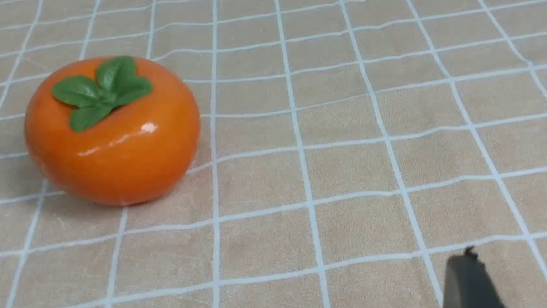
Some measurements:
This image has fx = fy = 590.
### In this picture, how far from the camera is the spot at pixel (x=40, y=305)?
275 mm

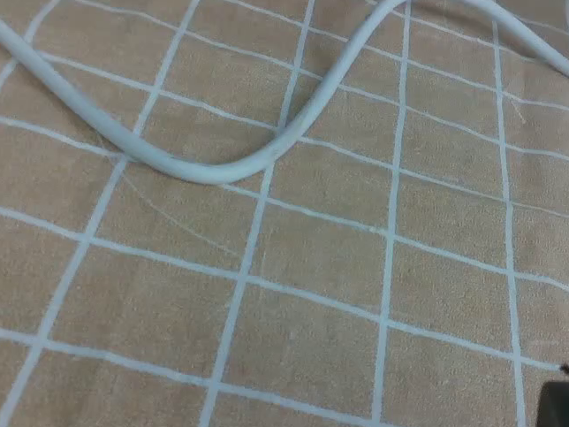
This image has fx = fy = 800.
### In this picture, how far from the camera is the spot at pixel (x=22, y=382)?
198 mm

